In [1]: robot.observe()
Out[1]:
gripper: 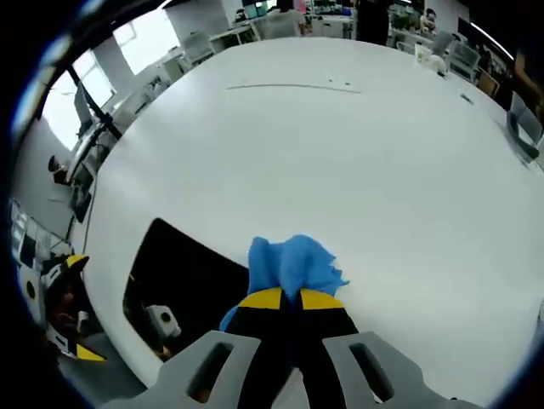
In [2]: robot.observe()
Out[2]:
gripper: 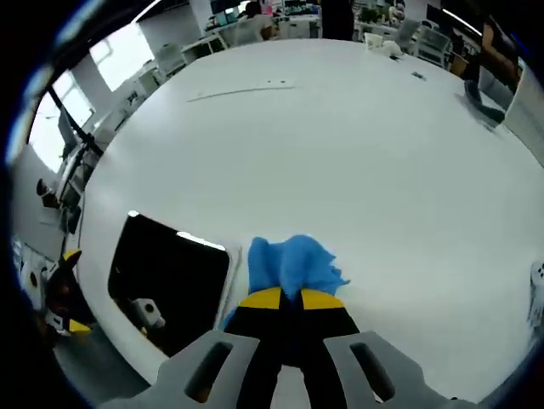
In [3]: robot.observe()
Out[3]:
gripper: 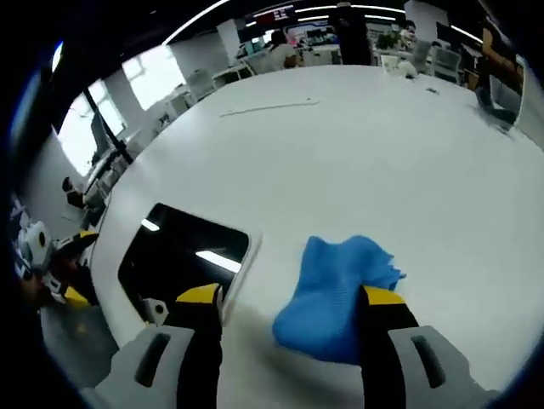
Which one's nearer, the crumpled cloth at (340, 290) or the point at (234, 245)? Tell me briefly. The closer one is the crumpled cloth at (340, 290).
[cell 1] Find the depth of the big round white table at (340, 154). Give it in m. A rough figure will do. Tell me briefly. Its depth is about 0.20 m.
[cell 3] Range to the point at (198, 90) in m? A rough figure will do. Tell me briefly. 2.70 m, roughly.
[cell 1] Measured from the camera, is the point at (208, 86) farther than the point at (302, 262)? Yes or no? Yes
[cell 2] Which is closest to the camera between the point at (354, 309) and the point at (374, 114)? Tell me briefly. Should be the point at (354, 309).
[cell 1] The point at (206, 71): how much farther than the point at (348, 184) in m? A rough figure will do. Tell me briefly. The gap is 0.31 m.
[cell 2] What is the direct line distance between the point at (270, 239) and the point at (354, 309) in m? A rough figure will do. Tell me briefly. approx 0.11 m
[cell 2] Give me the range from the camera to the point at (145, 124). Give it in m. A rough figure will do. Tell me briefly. I'd say 0.39 m.
